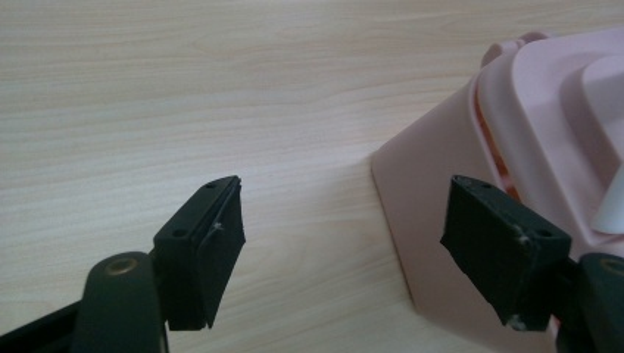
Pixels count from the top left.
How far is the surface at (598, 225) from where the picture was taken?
12cm
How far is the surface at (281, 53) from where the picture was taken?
27cm
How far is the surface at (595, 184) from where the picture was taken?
12cm
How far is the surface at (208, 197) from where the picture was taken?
9cm
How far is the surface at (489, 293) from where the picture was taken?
8cm
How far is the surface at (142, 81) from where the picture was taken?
23cm
